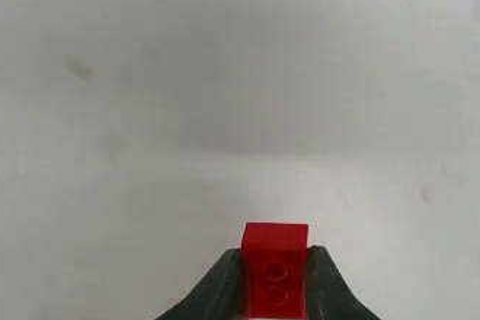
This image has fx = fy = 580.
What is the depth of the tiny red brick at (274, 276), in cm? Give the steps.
Physical size ≈ 2.5 cm
Opposite edges: (274, 223), (274, 319)
Size in pixels = 319 − 223 = 96 px
Distance from the camera = focal length × physical size ÷ size in pixels = 580 × 2.5 ÷ 96 = 15.1 cm
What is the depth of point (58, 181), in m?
0.20
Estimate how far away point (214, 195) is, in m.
0.20
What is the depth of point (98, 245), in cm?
20.8
